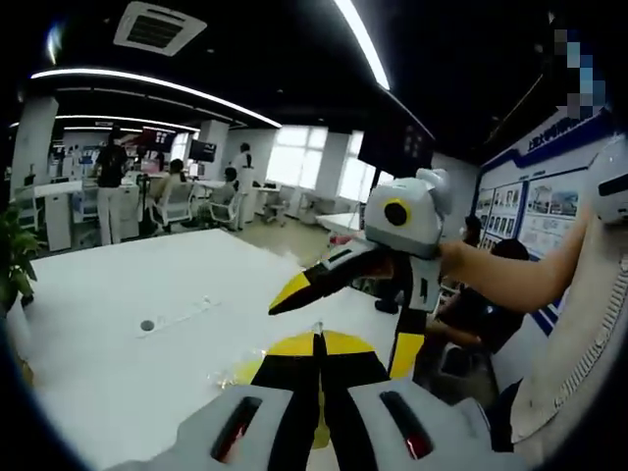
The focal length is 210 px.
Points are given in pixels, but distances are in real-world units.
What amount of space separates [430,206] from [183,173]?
2.84 metres

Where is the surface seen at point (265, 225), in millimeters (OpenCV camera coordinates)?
(-1186, -234, 4566)

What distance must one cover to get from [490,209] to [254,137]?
6291mm

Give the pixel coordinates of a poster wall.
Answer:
[535,201]

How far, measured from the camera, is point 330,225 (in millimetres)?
2292

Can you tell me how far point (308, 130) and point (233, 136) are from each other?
8.838ft

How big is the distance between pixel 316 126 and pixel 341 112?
1403 millimetres

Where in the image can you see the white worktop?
[128,334]

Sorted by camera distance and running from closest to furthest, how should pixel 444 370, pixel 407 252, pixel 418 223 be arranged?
pixel 418 223 < pixel 407 252 < pixel 444 370

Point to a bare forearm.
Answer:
(510, 280)

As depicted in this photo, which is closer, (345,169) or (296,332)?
(296,332)

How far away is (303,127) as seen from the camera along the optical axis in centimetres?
527.7

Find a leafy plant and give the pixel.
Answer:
[15,260]

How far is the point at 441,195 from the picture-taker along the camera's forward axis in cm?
16.3

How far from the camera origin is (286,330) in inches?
20.20

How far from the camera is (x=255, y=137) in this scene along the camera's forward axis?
18.677ft

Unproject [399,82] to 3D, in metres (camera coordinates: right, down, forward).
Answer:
(1.140, -2.134, 2.160)

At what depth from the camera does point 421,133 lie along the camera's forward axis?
905mm

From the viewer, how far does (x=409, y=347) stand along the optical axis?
122 millimetres

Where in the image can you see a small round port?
[147,325]

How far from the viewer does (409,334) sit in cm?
13.2
